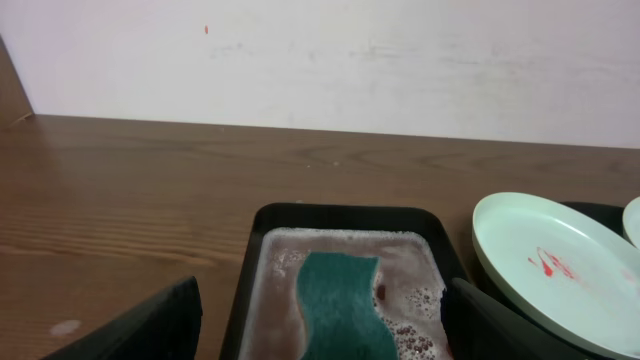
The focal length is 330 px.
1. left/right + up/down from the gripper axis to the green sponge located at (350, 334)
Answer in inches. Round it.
It's 1 in to the right and 5 in down.
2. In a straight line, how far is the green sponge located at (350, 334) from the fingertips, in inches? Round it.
Close to 6 in.
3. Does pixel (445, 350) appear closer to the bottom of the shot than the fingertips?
Yes.
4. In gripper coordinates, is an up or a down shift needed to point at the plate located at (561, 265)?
For pointing at the plate located at (561, 265), the required vertical shift in the tool frame is down.
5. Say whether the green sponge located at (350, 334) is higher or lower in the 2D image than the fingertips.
In the 2D image, the green sponge located at (350, 334) appears lower than the fingertips.
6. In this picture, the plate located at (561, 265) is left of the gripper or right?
For the plate located at (561, 265), it's right.
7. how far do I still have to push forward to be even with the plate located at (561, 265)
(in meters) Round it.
Approximately 0.18 m.
